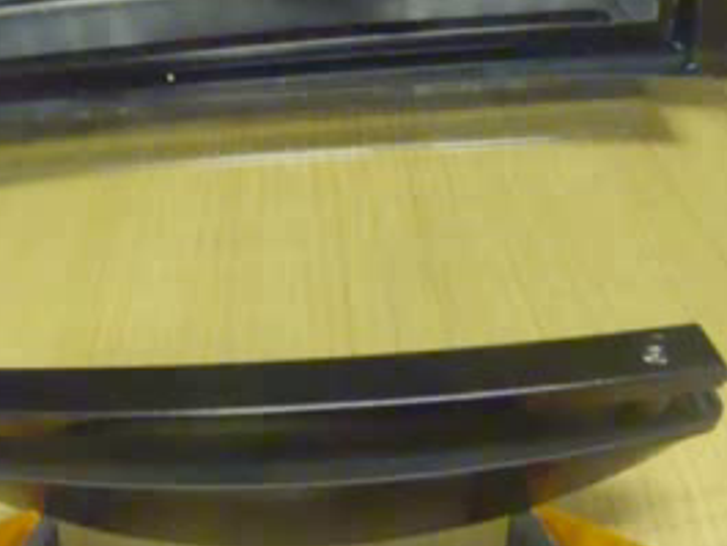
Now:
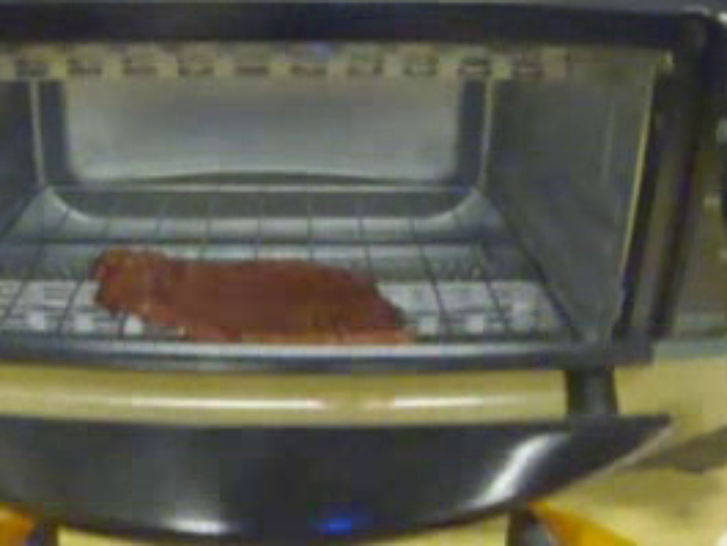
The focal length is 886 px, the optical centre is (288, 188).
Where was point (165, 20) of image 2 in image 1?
out of view
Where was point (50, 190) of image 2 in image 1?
out of view
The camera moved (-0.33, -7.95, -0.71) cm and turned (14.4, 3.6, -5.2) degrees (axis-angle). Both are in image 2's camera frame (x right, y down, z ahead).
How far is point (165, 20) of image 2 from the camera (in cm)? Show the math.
Same point in image 1: out of view, so can't triangulate
Depth ~ 23.2 cm
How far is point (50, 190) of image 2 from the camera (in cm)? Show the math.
Same point in image 1: out of view, so can't triangulate
Depth ~ 44.0 cm
